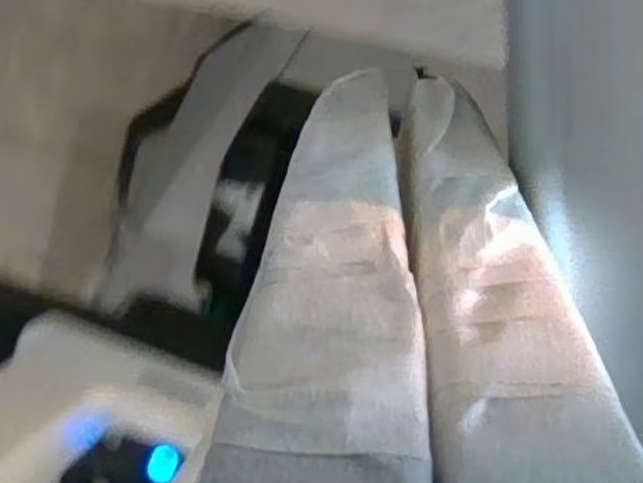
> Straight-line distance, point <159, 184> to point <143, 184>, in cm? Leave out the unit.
2.2
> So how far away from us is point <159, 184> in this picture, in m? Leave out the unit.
0.956
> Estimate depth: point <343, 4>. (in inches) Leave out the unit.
14.4
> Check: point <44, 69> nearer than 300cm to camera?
yes
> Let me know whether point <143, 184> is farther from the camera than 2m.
no
